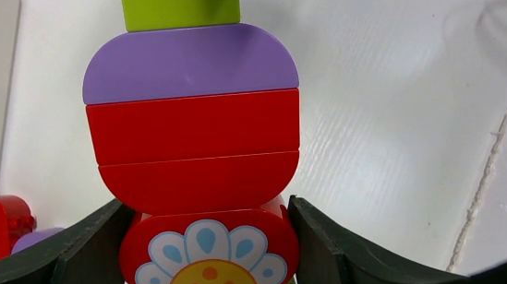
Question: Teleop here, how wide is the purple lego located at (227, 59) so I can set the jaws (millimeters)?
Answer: 19 mm

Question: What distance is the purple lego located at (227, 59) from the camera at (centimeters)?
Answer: 10.3 cm

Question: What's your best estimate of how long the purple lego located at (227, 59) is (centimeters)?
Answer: 5.8 cm

